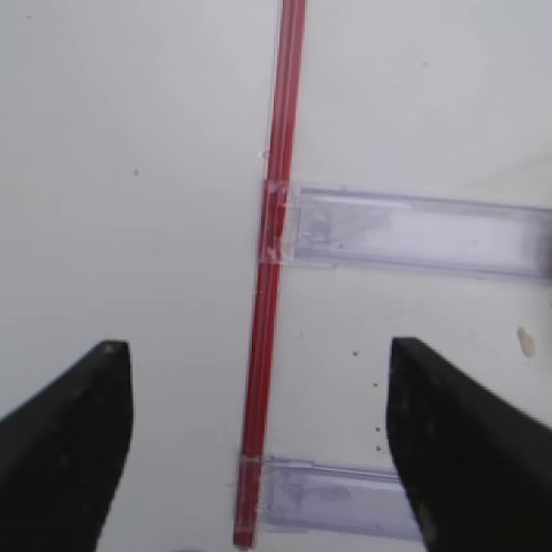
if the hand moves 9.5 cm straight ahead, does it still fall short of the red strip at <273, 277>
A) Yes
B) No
A)

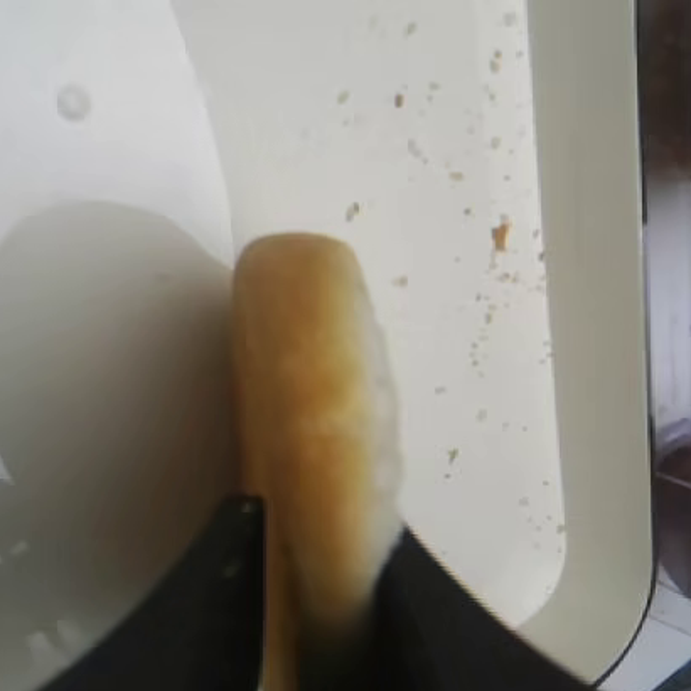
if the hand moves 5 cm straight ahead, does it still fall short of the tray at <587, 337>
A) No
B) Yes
B)

